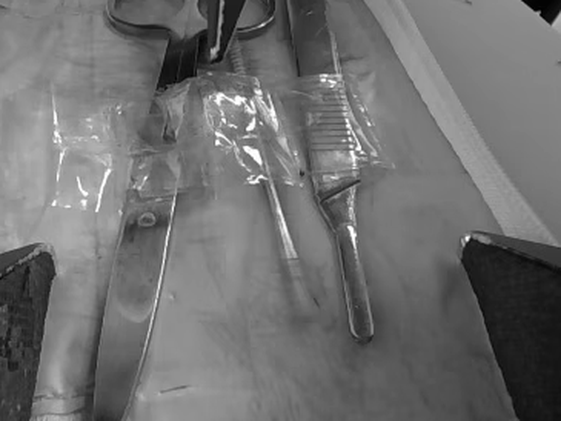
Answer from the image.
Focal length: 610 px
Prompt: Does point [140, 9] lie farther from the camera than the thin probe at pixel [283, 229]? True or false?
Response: True

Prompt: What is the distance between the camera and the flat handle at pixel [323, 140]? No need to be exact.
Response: 0.13 meters

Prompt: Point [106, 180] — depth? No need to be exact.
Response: 0.11 meters

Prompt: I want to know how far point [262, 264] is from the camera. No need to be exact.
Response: 0.11 meters

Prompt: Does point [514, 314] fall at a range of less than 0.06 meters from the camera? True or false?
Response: False

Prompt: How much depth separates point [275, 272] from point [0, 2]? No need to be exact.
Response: 0.04 meters

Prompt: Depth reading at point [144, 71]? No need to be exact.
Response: 0.14 meters

